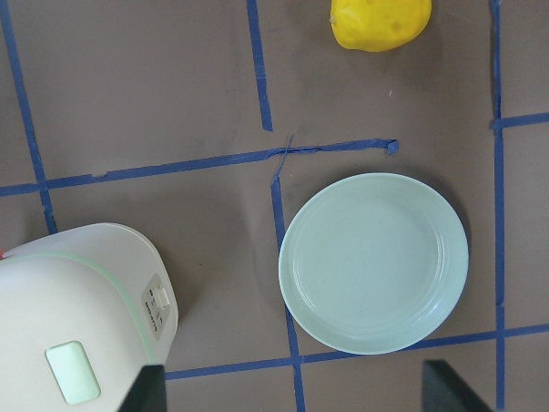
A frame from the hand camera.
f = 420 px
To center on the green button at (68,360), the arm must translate left.
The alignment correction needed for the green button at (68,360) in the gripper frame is 14.2 cm left and 4.9 cm down.
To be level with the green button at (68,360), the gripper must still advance 12.2 cm.
